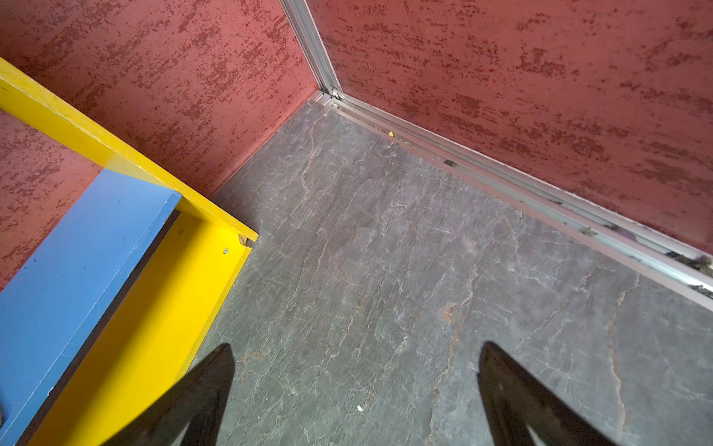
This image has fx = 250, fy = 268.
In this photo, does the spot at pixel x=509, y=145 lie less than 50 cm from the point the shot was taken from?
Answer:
yes
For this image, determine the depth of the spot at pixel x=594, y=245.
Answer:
The depth of the spot at pixel x=594, y=245 is 25.1 cm.
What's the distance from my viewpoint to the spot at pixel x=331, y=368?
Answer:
Relative to the camera, the spot at pixel x=331, y=368 sits at a depth of 28.2 cm.
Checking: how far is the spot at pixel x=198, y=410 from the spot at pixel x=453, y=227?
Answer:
A straight line from the spot at pixel x=198, y=410 to the spot at pixel x=453, y=227 would be 29.1 cm long.
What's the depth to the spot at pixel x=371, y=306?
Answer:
In this image, the depth of the spot at pixel x=371, y=306 is roughly 29.8 cm.
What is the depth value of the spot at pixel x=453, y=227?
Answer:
The distance between the lens and the spot at pixel x=453, y=227 is 30.7 cm.
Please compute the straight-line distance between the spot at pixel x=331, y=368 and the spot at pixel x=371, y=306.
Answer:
Taking depth into account, the spot at pixel x=331, y=368 and the spot at pixel x=371, y=306 are 7.8 cm apart.
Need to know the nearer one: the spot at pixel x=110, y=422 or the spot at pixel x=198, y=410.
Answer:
In the comparison between the spot at pixel x=110, y=422 and the spot at pixel x=198, y=410, the closer to the camera is the spot at pixel x=198, y=410.
